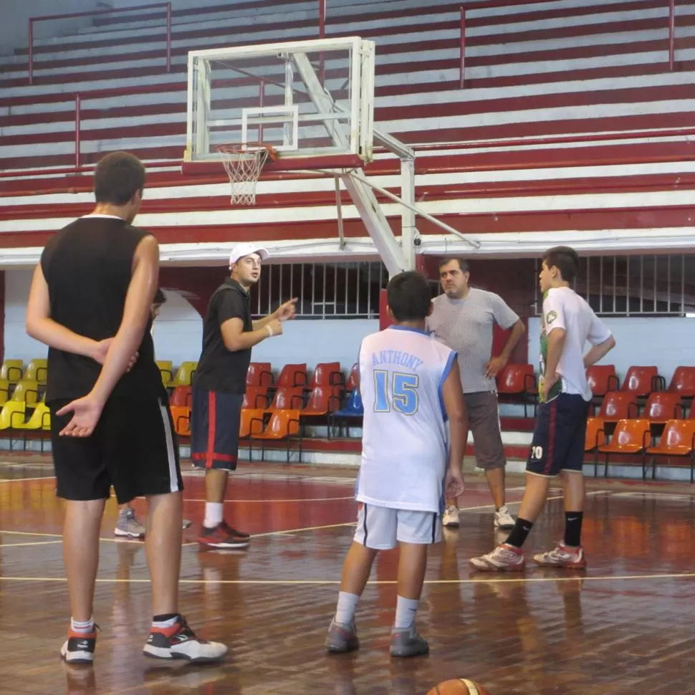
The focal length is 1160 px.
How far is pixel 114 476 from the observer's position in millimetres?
4410

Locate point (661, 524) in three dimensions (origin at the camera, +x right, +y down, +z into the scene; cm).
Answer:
(245, 138, 903)

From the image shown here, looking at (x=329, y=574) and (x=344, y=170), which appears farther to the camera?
(x=344, y=170)

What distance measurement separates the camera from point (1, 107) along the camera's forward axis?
20.9 metres

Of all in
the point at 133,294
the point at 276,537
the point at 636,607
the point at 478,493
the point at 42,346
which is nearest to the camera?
the point at 133,294

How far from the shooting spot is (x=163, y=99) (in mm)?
19828

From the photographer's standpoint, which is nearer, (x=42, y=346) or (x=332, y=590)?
(x=332, y=590)

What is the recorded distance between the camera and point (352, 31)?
65.6 ft

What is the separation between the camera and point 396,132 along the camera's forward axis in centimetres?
1677

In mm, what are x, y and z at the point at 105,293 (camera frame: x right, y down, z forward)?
(-922, -206, 4410)

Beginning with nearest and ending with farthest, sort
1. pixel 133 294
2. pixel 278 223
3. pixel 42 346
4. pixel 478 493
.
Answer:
pixel 133 294, pixel 478 493, pixel 278 223, pixel 42 346

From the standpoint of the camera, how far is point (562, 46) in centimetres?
1747

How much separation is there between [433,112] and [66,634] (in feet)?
42.5

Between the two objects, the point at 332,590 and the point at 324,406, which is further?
the point at 324,406

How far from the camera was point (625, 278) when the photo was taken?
52.6 ft

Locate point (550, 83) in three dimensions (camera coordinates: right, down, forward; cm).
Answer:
(288, -375, 1642)

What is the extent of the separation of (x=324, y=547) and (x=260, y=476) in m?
5.76

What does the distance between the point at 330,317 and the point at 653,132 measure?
6.12m

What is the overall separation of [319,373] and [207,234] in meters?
2.58

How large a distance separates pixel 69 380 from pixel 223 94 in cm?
934

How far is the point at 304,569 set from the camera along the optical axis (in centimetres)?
661

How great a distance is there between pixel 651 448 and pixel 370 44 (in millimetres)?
5477

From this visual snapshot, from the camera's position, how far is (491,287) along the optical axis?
16547mm
